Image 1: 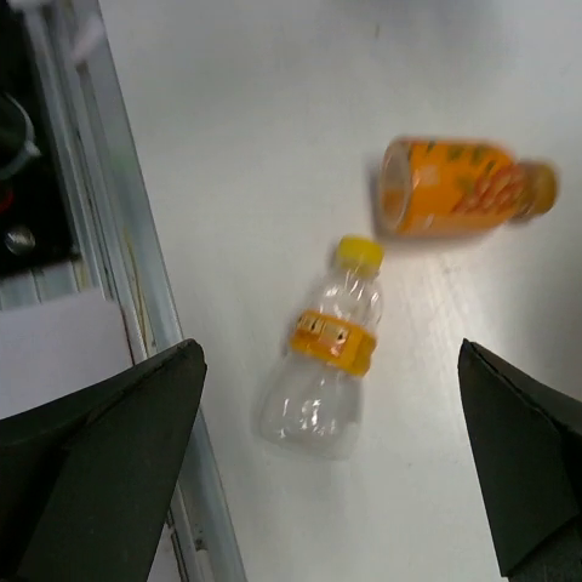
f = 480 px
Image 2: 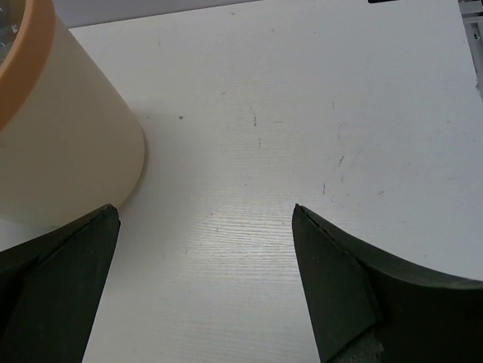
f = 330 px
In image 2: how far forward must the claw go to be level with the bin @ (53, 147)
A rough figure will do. Moving straight along its axis, the tool tip reaches the level of the bin @ (53, 147) after 5 inches.
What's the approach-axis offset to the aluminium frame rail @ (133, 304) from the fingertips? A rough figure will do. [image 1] The approach-axis offset between the TCP and the aluminium frame rail @ (133, 304) is 5 inches.
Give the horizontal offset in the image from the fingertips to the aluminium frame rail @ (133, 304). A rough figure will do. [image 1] Compared with the fingertips, the aluminium frame rail @ (133, 304) sits off to the side by 6 inches left.
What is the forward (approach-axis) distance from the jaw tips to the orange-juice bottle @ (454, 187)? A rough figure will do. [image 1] Measured along the approach axis, the fingertips are short of the orange-juice bottle @ (454, 187) by 6 inches.
